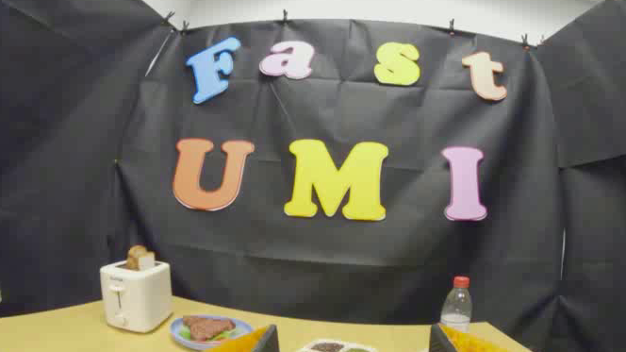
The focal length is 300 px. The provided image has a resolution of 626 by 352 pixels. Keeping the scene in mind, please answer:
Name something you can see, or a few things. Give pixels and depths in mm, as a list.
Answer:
- white toaster [135, 295]: 528 mm
- red cap [462, 283]: 494 mm
- blue plate [178, 335]: 532 mm

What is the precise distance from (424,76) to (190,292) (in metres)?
1.326

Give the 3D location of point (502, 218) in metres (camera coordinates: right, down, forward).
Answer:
(0.674, 0.168, 0.927)

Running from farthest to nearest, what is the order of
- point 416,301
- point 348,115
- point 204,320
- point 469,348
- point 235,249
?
point 348,115 → point 235,249 → point 416,301 → point 204,320 → point 469,348

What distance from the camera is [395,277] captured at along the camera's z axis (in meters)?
0.914

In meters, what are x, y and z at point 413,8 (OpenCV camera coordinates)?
(0.482, -1.052, 1.329)

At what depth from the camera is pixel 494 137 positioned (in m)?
0.999

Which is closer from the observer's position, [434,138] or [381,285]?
[381,285]

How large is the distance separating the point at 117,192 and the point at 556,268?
5.823 ft

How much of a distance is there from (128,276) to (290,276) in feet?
1.810

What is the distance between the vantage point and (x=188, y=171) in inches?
43.32

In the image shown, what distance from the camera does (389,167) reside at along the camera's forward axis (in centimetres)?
103.7

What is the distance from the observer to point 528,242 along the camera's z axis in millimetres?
869

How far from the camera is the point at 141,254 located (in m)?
0.631

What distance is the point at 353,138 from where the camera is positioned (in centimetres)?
108.4

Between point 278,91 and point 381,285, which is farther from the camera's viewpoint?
point 278,91

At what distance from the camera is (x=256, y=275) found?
0.964 metres

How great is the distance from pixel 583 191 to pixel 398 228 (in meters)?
0.724
